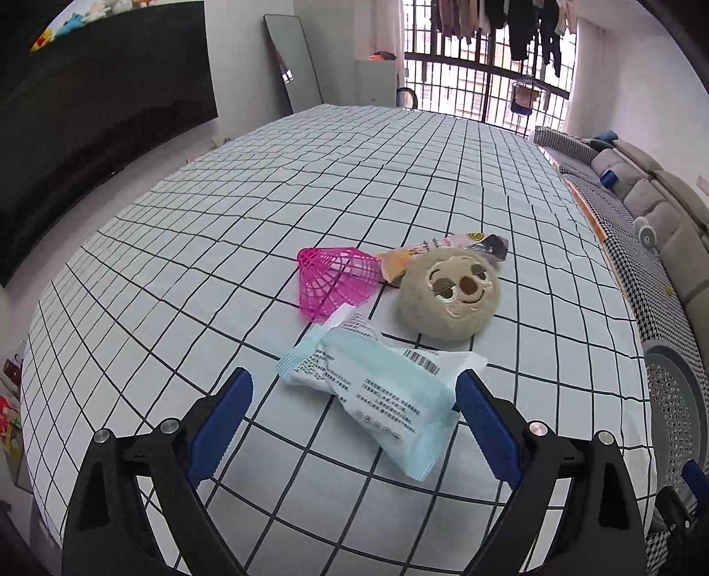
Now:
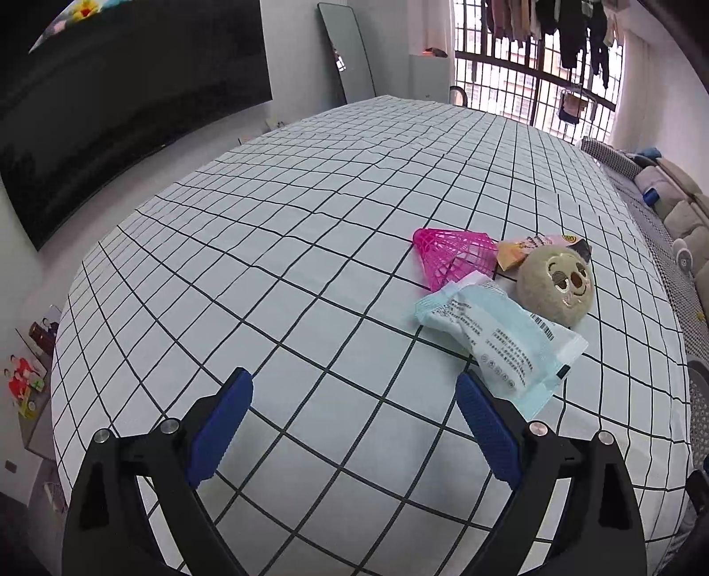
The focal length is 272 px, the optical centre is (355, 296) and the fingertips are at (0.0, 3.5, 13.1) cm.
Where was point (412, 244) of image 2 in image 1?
[299, 264]
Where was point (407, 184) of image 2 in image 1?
[312, 200]
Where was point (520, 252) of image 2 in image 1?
[409, 260]
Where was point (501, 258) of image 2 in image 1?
[388, 268]
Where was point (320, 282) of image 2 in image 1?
[210, 312]
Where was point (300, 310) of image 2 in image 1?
[192, 340]
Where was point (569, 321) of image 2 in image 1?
[461, 332]
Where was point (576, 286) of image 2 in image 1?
[467, 292]
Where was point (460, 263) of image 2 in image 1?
[345, 278]
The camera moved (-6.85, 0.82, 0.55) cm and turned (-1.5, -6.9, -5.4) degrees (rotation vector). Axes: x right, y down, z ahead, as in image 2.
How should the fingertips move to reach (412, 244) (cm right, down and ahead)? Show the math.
Same point in image 1: (299, 264)
Lens distortion: small
Corrected for the turn = (299, 264) rotated by (1.5, 6.9, 5.4) degrees = (336, 254)
Disparity in x = 336 - 412 = -76 px
Pixels from centre = 336 - 355 = -19 px
Depth = (focal length × move right - pixels from centre × move ahead) / disparity = (272 × (-6.85) - (-19) × 0.55) / (-76) = (-1863.2 - (-10.45)) / (-76) = -1852.75 / (-76) = 24.4 cm
Right of the camera ≈ 5.3 cm
Down from the camera ≈ -4.8 cm
Offset = (right, down, depth) - fingertips = (5.3, -4.8, 24.4) - (0.0, 3.5, 13.1) = (5.3, -8.3, 11.3) cm
Is that point where the fingertips would close? no
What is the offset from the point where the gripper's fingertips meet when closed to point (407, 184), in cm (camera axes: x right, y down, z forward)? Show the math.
Same point in image 1: (312, 200)
Lens distortion: too large to triangulate
Depth ≈ 31.6 cm
Right of the camera ≈ 6.6 cm
Down from the camera ≈ -13.9 cm
Offset = (right, down, depth) - fingertips = (6.6, -13.9, 31.6) - (0.0, 3.5, 13.1) = (6.6, -17.4, 18.5) cm
Is that point where the fingertips would close? no
